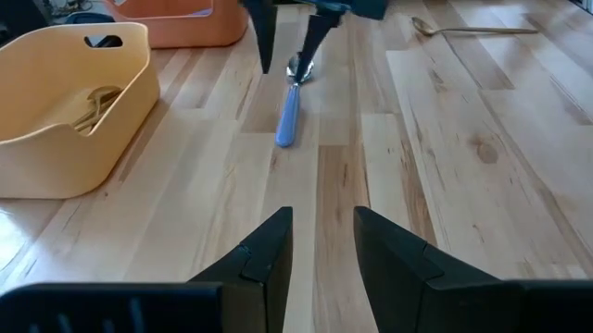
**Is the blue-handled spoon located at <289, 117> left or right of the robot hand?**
Left, that's it.

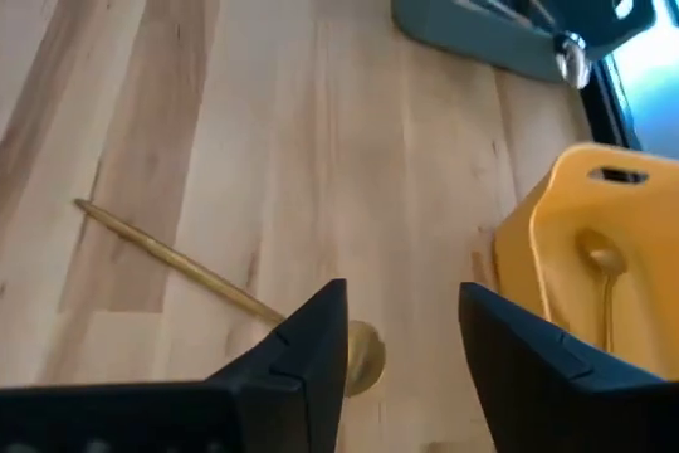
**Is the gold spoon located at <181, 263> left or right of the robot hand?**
Left, that's it.

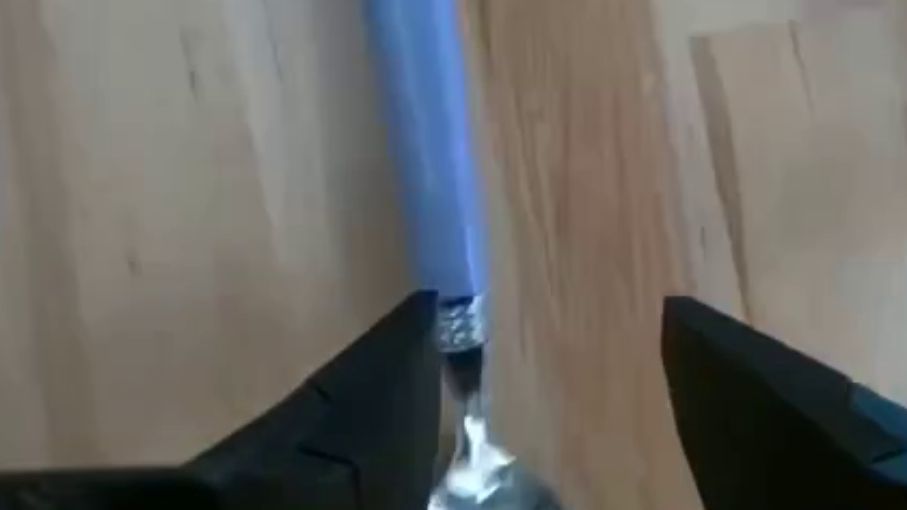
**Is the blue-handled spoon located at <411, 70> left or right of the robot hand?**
Left, that's it.

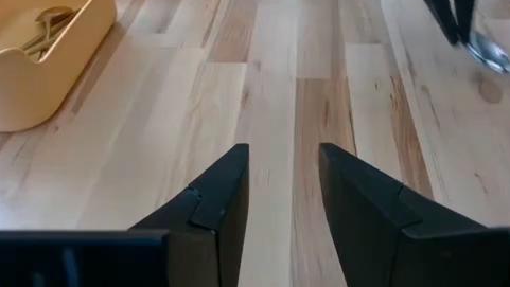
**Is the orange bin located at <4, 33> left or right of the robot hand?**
Left, that's it.

